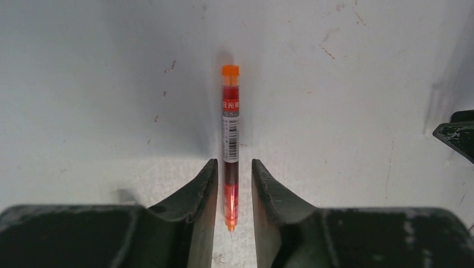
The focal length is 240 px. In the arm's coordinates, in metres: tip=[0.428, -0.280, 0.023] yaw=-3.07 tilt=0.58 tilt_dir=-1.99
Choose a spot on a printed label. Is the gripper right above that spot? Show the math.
Printed label: at (230, 131)
Spot straight below the gripper: (233, 161)
Offset right in the image: about -0.002 m
Offset up in the image: about 0.020 m
Image right, in the arm's axes = (cos(yaw), sin(yaw)) = (cos(-3.07), sin(-3.07)) = (-0.997, -0.072)
Image up, in the arm's axes = (-sin(yaw), cos(yaw)) = (0.072, -0.997)
Move = offset right * image right + offset up * image up = -0.002 * (-0.997, -0.072) + 0.020 * (0.072, -0.997) = (0.003, -0.020) m
Goal = tip + move = (0.428, -0.280) + (0.003, -0.020) = (0.431, -0.300) m
Distance to move = sqrt(0.003^2 + (-0.020)^2) = 0.02022 m
Lined up (within 0.02 m)? 0.02022 >= 0.02, so no
